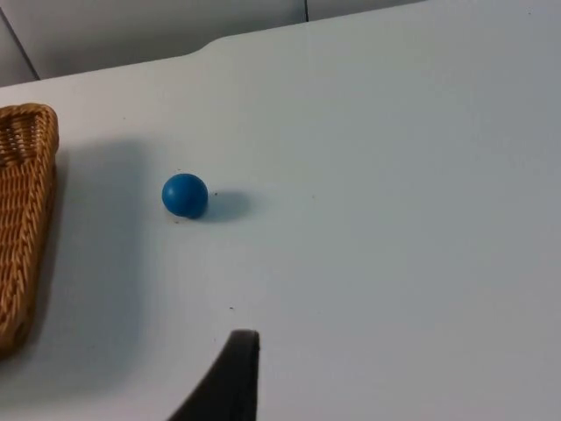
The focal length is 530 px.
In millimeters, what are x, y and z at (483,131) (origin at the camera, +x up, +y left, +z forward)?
(97, -207, 549)

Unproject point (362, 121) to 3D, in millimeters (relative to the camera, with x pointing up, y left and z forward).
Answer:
(114, -90, 585)

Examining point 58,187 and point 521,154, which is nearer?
point 521,154

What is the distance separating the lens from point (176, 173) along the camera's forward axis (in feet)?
1.868

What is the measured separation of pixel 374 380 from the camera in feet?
1.288

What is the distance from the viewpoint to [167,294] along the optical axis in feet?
1.534

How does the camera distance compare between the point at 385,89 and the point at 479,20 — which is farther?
the point at 479,20

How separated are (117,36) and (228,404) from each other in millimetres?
744

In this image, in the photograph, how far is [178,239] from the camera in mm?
507

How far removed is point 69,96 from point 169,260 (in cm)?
32.8

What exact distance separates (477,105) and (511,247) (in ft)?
0.634

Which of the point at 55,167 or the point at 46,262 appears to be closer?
the point at 46,262

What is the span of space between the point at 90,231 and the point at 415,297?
315 mm

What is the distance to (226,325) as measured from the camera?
0.439 meters

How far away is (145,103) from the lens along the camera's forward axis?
66.1 centimetres

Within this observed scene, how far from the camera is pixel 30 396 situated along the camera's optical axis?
0.422 metres

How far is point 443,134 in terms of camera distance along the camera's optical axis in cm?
55.3

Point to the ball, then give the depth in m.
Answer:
(185, 195), 0.491 m
